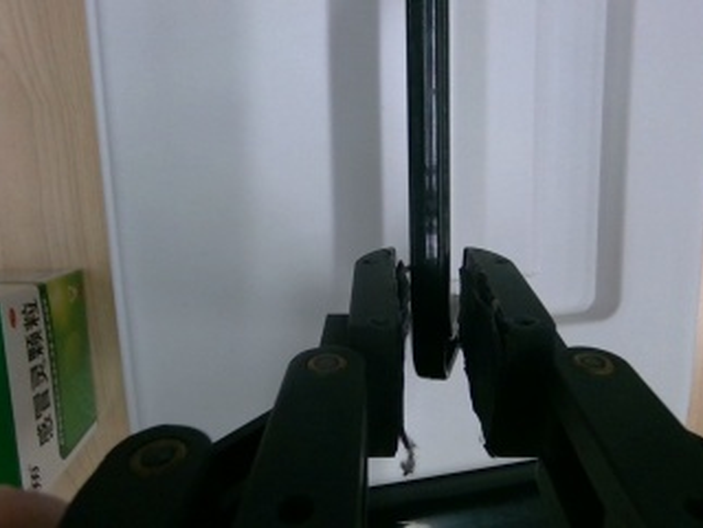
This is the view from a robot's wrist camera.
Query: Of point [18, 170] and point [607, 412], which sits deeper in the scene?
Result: point [18, 170]
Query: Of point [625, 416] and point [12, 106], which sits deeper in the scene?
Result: point [12, 106]
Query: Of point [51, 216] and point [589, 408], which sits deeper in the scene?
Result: point [51, 216]
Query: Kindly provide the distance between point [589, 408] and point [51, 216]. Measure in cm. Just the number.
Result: 26.3
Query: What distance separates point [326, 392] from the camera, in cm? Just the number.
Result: 6.6
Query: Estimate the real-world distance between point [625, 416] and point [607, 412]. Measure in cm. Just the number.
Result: 0.2
